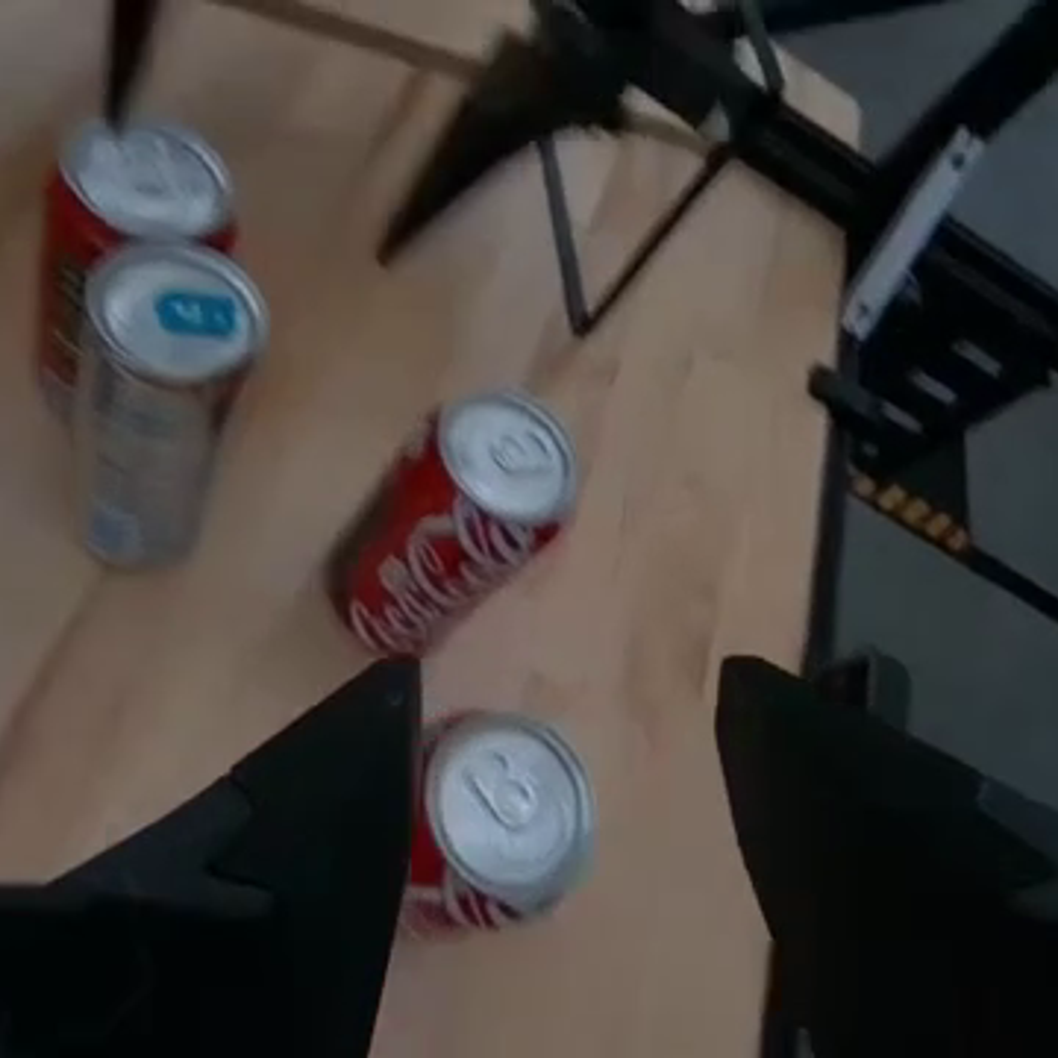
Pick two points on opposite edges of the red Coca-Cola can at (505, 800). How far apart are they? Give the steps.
Physical span ≈ 5.9 cm
Endpoints: (491, 927), (515, 719)
Span in the image = √((515 - 491)² + (927 - 719)²) = 209 px
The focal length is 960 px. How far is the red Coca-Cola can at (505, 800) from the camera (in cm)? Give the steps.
Distance = focal length × physical span / span in the image = 960 × 5.9 / 209 = 27.1 cm
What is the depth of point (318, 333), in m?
0.48
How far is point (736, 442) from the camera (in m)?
0.57
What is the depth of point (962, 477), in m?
2.13
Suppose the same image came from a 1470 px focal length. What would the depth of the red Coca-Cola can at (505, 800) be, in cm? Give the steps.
Distance = focal length × physical span / span in the image = 1470 × 5.9 / 209 = 41.5 cm
